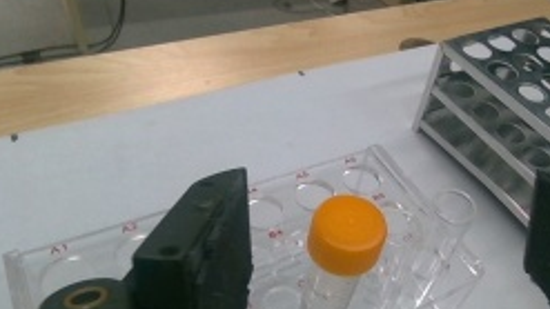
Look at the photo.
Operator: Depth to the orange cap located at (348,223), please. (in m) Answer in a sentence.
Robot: From where the picture was taken, the orange cap located at (348,223) is about 0.130 m away.
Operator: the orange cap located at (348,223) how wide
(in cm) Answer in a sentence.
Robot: The real width of the orange cap located at (348,223) is roughly 2.0 cm.
